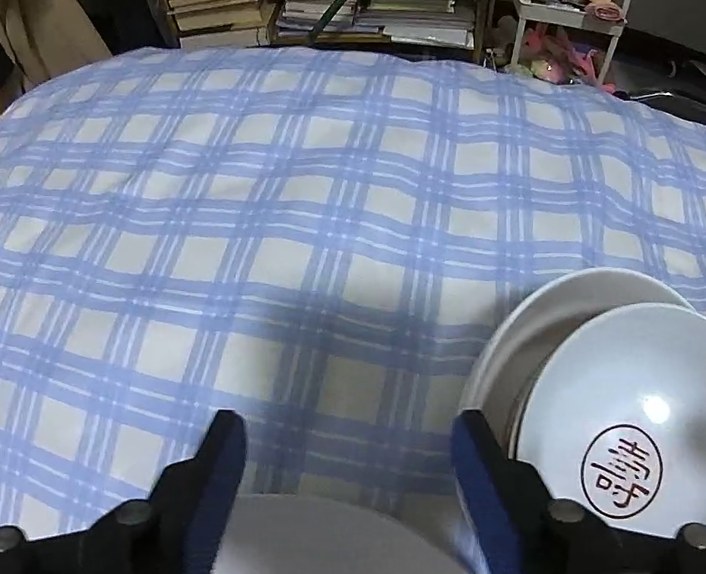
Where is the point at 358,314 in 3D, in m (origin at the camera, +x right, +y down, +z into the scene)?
(0.003, 0.014, 0.234)

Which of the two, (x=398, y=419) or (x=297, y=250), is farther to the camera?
(x=297, y=250)

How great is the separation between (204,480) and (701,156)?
1.335ft

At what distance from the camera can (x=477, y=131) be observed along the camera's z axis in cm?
30.1

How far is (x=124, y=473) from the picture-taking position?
0.20 meters

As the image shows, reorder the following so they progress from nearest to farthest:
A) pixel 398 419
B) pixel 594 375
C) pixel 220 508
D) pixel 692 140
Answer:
pixel 220 508 → pixel 594 375 → pixel 398 419 → pixel 692 140

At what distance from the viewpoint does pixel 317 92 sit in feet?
1.06

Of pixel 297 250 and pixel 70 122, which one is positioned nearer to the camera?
pixel 297 250

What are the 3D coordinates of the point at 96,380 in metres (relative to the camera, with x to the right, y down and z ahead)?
(-0.137, 0.049, 0.220)

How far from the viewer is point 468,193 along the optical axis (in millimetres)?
276

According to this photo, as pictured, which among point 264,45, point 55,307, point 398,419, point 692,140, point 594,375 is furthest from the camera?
point 264,45

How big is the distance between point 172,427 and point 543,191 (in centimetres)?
24.9

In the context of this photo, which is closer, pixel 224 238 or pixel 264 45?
pixel 224 238

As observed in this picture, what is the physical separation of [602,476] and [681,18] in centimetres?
136.2

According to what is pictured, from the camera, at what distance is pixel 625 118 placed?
0.31 meters

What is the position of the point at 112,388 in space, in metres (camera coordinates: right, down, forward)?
(-0.126, 0.052, 0.219)

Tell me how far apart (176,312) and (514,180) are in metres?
0.21

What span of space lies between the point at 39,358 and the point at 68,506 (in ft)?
0.29

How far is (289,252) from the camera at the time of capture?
0.25m

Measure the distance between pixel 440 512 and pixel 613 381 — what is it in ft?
0.31

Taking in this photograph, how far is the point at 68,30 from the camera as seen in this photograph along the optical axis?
74.7cm

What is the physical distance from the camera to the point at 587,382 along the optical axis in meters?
0.16

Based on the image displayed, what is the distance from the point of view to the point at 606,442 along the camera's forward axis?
0.535ft
